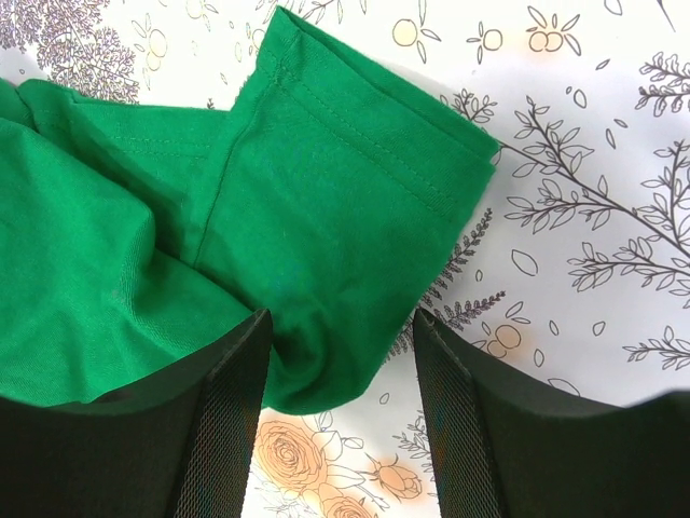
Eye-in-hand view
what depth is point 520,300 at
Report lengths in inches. around 5.5 inches
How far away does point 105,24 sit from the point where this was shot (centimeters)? around 18.5 centimeters
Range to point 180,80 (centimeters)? around 17.6 centimeters
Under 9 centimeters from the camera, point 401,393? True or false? false
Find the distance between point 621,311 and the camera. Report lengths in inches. around 5.0 inches
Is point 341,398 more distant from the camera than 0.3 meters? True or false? false
